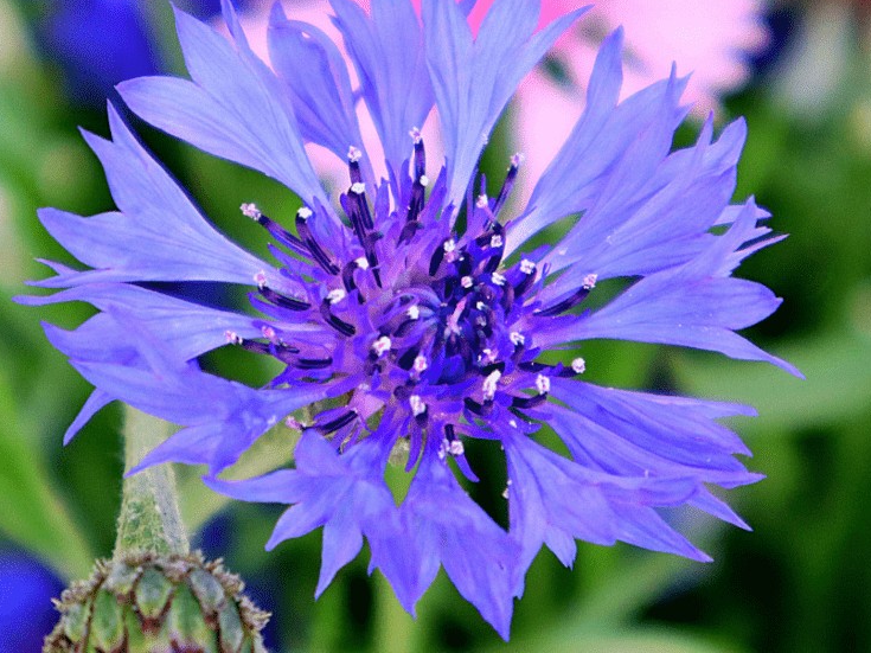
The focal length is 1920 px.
What's the camera depth reading for the blue petal at (687, 305), in cm?
Answer:
About 11.4 centimetres.
